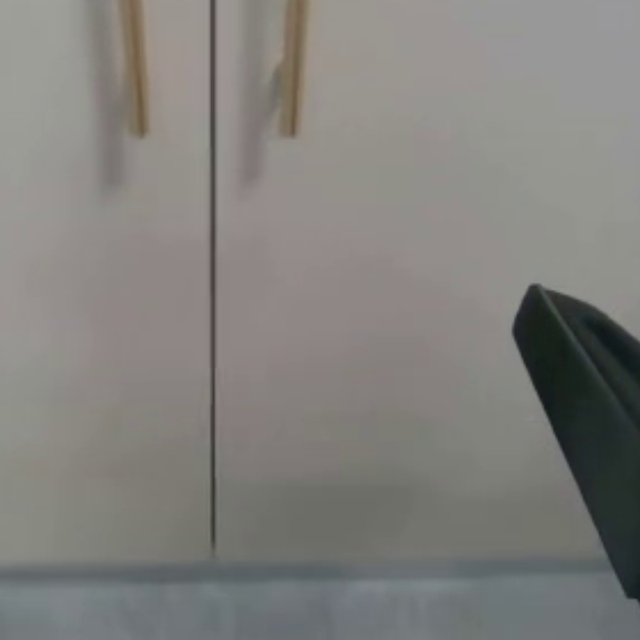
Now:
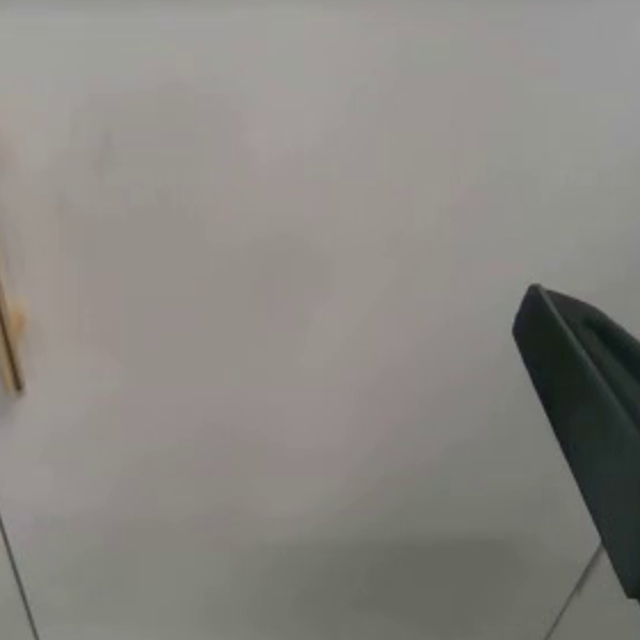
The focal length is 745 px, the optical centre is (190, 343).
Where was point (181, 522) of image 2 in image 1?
[389, 293]
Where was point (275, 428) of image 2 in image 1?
[499, 178]
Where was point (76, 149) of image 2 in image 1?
out of view
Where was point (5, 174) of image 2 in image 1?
out of view
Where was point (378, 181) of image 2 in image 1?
out of view
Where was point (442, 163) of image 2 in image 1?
out of view
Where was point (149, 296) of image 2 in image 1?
[429, 19]
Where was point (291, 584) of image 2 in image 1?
[468, 374]
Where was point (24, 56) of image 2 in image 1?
out of view
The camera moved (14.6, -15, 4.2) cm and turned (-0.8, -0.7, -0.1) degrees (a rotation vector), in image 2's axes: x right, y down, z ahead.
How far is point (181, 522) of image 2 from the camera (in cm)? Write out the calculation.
In image 1: (389, 293)
Lens distortion: small
Corrected for the turn = (389, 293) rotated by (0.8, 0.7, 0.1) degrees = (399, 283)
Shift in y = 283 - 522 = -239 px
Pixels from centre = 283 - 343 = -60 px
Depth = (focal length × move down - pixels from centre × move ahead) / shift = (745 × (-15) - (-60) × 4.2) / (-239) = (-11175 - (-252)) / (-239) = -10923 / (-239) = 45.7 cm
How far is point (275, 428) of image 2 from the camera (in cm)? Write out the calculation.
In image 1: (499, 178)
Lens distortion: small
Corrected for the turn = (499, 178) rotated by (0.8, 0.7, 0.1) degrees = (511, 167)
Shift in y = 167 - 428 = -261 px
Pixels from centre = 167 - 343 = -176 px
Depth = (focal length × move down - pixels from centre × move ahead) / shift = (745 × (-15) - (-176) × 4.2) / (-261) = (-11175 - (-739.2)) / (-261) = -10435.8 / (-261) = 40.0 cm
